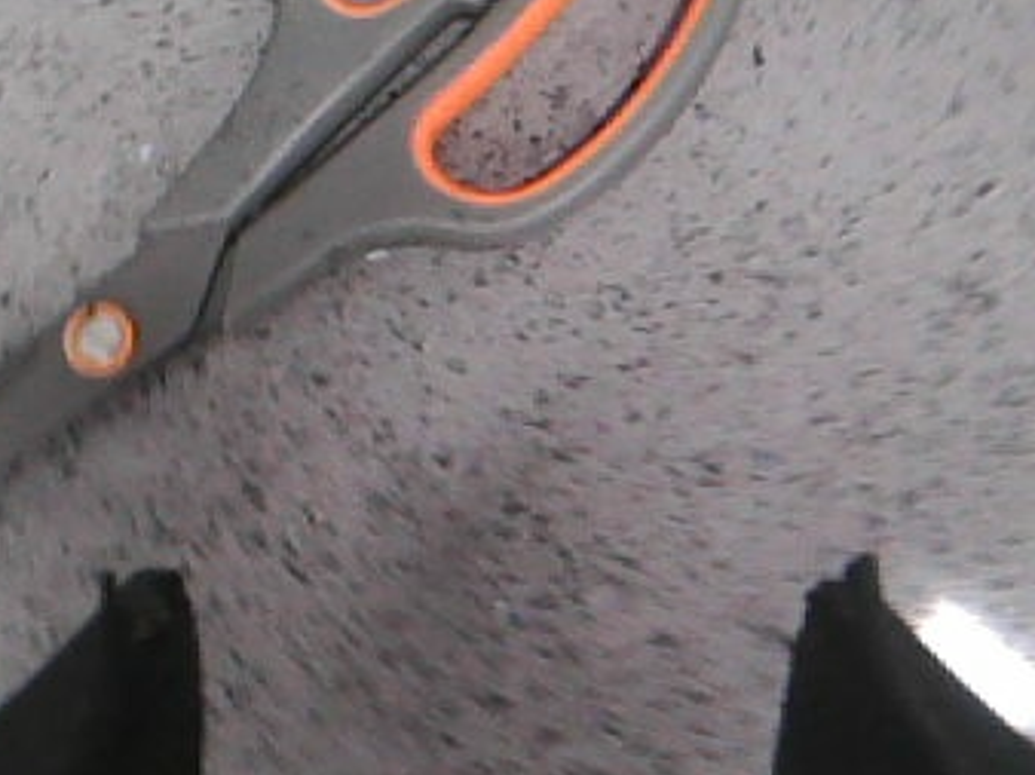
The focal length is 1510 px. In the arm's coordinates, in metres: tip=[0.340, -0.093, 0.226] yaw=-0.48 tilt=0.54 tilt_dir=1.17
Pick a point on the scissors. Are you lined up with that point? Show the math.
Scissors: at (319, 170)
Where the gripper would land: (508, 611)
Error right in the image ≈ -0.031 m
Error up in the image ≈ 0.066 m
Image right, in the arm's axes = (cos(yaw), sin(yaw)) = (cos(-0.48), sin(-0.48)) = (0.887, -0.462)
Image up, in the arm's axes = (-sin(yaw), cos(yaw)) = (0.462, 0.887)
Move = error right × image right + error up × image up = -0.031 × (0.887, -0.462) + 0.066 × (0.462, 0.887) = (0.003, 0.073) m
Goal = tip + move = (0.340, -0.093) + (0.003, 0.073) = (0.343, -0.020) m
Distance to move = √(0.003² + 0.073²) = 0.073 m
Lined up (within 0.02 m)? 0.073 ≥ 0.02, so no
